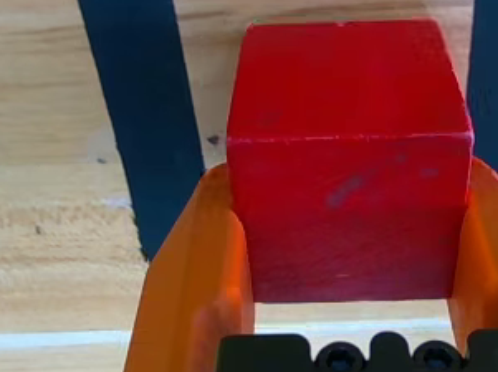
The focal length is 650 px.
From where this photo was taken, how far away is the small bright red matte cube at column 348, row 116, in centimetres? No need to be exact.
It's about 11 centimetres away.
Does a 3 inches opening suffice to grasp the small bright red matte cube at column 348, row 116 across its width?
Yes.
